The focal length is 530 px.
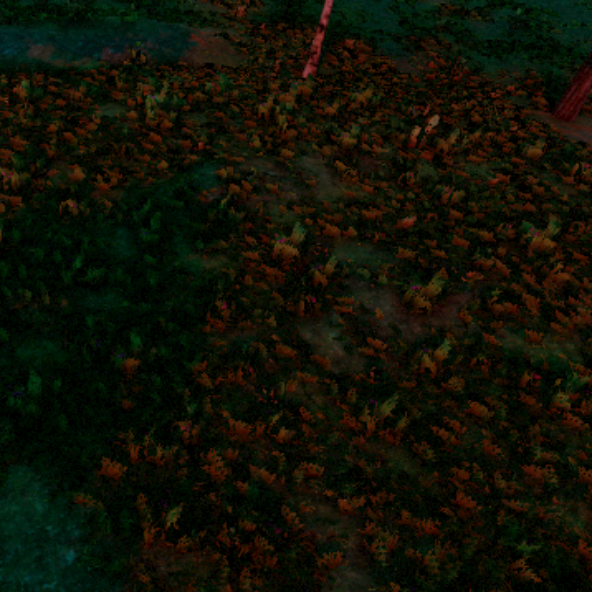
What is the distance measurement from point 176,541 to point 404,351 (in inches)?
163

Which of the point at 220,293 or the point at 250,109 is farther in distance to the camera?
the point at 250,109

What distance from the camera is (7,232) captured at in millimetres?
8175

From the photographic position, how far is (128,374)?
6.92 meters

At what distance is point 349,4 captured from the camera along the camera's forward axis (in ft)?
78.7

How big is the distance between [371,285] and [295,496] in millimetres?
3660

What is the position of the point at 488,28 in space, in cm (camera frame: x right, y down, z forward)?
(706, -988, 2288)

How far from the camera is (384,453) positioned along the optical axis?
21.1 ft

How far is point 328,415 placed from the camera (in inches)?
265

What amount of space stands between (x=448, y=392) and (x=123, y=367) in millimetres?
4405

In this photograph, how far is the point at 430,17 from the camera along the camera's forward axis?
2296 centimetres

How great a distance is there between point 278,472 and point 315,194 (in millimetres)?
6129

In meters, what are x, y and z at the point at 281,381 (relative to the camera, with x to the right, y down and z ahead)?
(-0.21, 1.17, 7.04)

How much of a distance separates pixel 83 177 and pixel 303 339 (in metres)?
5.16

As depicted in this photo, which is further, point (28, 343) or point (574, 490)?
point (28, 343)

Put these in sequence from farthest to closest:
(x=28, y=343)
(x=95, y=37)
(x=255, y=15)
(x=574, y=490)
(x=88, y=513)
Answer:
(x=255, y=15), (x=95, y=37), (x=28, y=343), (x=574, y=490), (x=88, y=513)

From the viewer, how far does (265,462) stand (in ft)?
20.0

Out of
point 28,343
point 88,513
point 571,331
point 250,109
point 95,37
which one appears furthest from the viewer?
point 95,37

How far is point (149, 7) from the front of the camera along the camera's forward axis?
20004 mm

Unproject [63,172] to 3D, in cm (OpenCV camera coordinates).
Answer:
(-438, -227, 981)

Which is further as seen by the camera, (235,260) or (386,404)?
(235,260)

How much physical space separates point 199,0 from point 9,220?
1579 cm

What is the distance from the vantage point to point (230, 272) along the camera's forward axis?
8356mm
